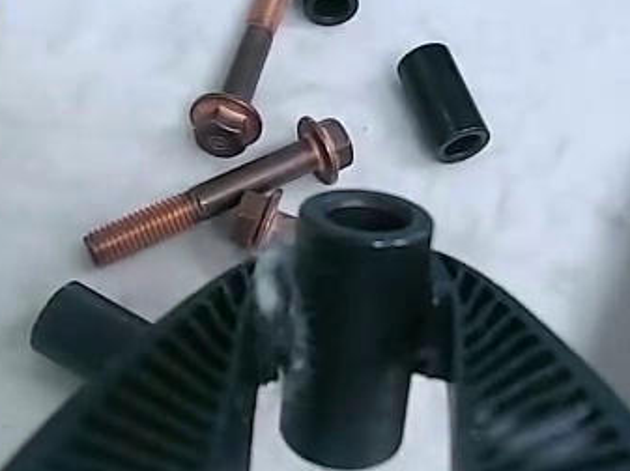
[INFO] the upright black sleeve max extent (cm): 4
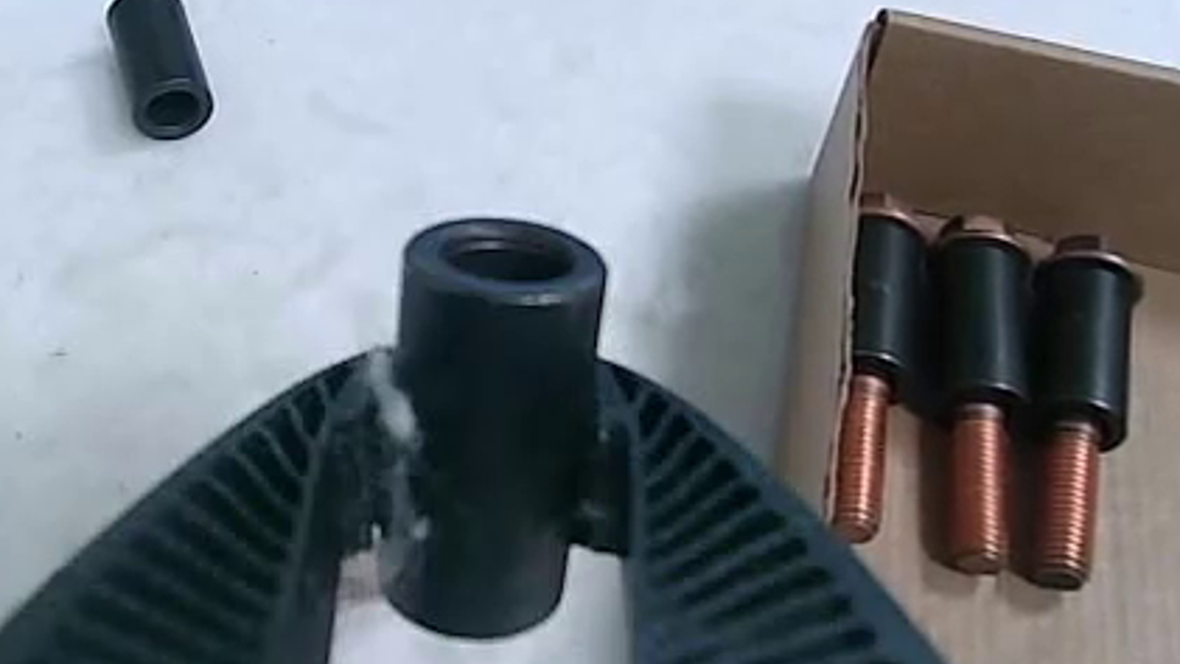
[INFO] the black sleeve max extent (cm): 4
